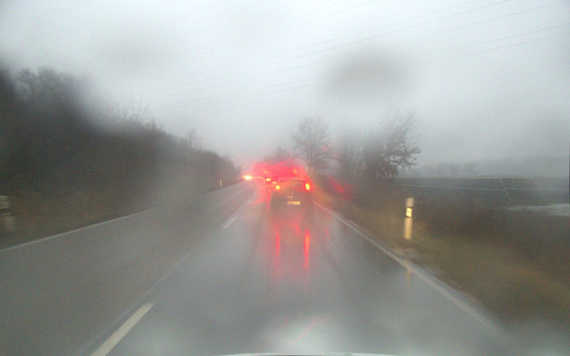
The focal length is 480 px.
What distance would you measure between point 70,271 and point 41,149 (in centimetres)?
1542

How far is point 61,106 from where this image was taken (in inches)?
970

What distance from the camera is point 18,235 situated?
11.1 m

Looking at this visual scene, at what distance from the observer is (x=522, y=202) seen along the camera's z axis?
13960 mm

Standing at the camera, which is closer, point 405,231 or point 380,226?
point 405,231

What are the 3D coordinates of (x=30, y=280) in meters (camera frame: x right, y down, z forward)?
(-3.75, 1.45, 6.93)

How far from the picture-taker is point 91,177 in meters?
26.5

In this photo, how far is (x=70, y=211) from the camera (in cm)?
1990

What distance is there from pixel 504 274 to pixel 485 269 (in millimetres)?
338

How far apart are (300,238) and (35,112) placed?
548 inches

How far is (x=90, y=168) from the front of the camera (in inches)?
1013

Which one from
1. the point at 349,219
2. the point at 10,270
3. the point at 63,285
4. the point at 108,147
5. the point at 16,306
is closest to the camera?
the point at 16,306

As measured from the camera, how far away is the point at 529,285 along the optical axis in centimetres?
709

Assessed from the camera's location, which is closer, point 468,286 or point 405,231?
point 468,286

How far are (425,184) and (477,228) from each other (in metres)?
5.06

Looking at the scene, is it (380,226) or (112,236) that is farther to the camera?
(380,226)

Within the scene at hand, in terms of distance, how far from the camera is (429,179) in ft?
37.2

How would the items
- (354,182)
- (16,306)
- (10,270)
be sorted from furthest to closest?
(354,182) > (10,270) > (16,306)

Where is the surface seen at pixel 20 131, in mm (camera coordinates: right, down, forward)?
(-10850, -1669, 19289)

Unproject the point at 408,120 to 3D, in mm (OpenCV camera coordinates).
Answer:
(8328, -3663, 33686)

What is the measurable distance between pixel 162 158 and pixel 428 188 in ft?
124

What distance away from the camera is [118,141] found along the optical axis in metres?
30.6

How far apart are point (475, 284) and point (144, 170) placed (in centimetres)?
3451
